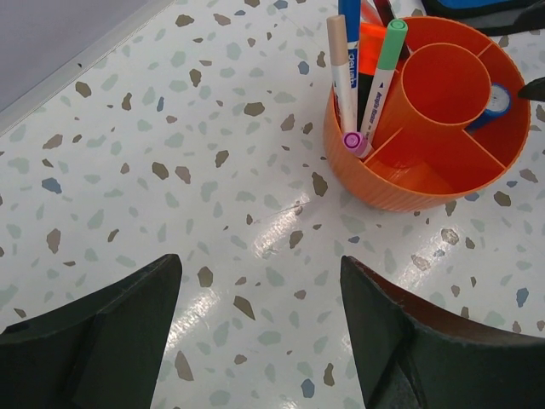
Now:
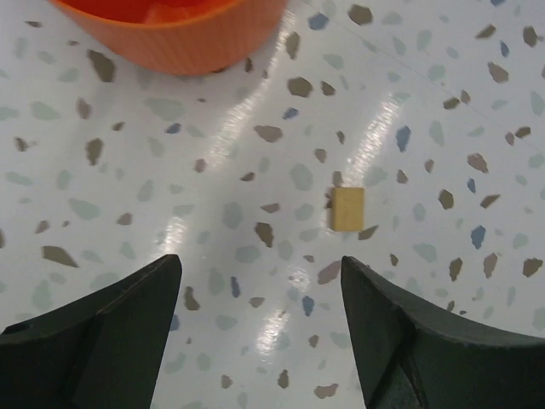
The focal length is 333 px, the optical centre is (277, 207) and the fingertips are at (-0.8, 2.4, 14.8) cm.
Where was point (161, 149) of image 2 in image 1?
[341, 251]
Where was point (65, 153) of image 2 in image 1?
[276, 234]
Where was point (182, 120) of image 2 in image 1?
[362, 235]
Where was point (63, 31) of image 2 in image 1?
[302, 156]
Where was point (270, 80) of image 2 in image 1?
[430, 226]
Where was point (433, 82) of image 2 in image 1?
out of view
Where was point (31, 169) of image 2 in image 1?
[249, 238]
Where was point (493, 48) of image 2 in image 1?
out of view
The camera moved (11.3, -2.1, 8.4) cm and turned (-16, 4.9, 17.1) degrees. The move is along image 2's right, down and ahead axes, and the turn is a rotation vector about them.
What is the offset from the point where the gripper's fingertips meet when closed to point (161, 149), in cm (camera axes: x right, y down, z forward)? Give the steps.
Same point in image 1: (341, 251)
Lens distortion: small
Corrected for the turn = (341, 251) rotated by (16, -4.9, -17.1) degrees = (309, 142)
Shift in x = 309 − 161 = 148 px
Pixels from centre = 309 − 277 = 32 px
Depth = (focal length × move right − pixels from centre × move ahead) / shift = (333 × 11.3 − 32 × 8.4) / 148 = (3762.9 − 268.8) / 148 = 3494.1 / 148 = 23.6 cm
Right of the camera = (x − centre x) × depth / focal length = (161 − 277) × 23.6 / 333 = -8.2 cm
Down from the camera = (y − centre y) × depth / focal length = (149 − 207) × 23.6 / 333 = -4.1 cm
From the fingertips = (right, down, depth) − fingertips = (-8.2, -4.1, 23.6) − (-0.8, 2.4, 14.8) = (-7.4, -6.5, 8.8) cm
Between the fingers? no
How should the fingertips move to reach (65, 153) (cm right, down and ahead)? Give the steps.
Same point in image 1: (276, 234)
Lens distortion: small
Corrected for the turn = (276, 234) rotated by (16, -4.9, -17.1) degrees = (242, 145)
Shift in x = 242 − 65 = 177 px
Pixels from centre = 242 − 277 = -35 px
Depth = (focal length × move right − pixels from centre × move ahead) / shift = (333 × 11.3 − (-35) × 8.4) / 177 = (3762.9 − (-294)) / 177 = 4056.9 / 177 = 22.9 cm
Right of the camera ≈ -14.8 cm
Down from the camera ≈ -3.7 cm
From the fingertips = (right, down, depth) − fingertips = (-14.8, -3.7, 22.9) − (-0.8, 2.4, 14.8) = (-14.0, -6.1, 8.1) cm
Between the fingers? no
